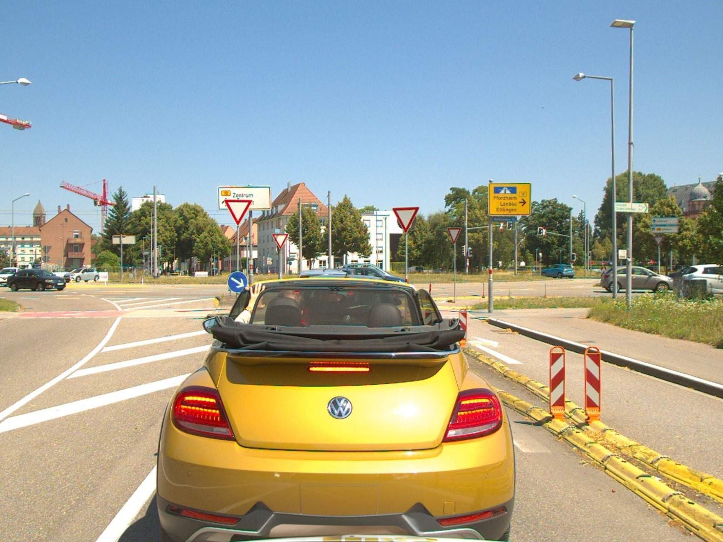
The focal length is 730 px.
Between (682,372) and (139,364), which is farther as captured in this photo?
(139,364)

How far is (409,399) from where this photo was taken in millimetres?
3304

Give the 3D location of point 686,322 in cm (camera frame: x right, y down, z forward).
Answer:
(686, 103, 1561)

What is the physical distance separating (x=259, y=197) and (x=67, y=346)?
11220 mm

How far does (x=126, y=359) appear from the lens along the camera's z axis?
12496 millimetres

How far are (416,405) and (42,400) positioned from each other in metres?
6.73

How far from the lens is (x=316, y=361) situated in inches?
131

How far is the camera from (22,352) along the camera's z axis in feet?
46.6

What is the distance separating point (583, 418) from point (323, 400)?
4.90 m

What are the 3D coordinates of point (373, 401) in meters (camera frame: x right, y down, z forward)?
(0.05, 0.56, 3.29)

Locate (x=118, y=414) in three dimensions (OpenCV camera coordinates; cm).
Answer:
(-256, 144, 762)

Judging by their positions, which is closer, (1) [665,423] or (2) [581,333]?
(1) [665,423]

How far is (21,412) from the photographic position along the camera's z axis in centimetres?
795

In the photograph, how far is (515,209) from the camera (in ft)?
85.1

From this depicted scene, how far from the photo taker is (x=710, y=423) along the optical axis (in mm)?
7559

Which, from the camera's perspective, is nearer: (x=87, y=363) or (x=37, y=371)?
(x=37, y=371)

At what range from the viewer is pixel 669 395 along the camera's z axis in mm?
9243

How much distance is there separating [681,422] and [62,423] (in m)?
6.29

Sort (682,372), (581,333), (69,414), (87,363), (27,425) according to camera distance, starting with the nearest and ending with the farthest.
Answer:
(27,425) → (69,414) → (682,372) → (87,363) → (581,333)

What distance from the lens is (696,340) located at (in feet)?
47.0

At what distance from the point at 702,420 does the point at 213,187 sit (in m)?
19.8

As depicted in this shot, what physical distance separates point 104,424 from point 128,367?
4547mm

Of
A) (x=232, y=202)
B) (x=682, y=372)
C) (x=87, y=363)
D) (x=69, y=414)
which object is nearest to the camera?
(x=69, y=414)
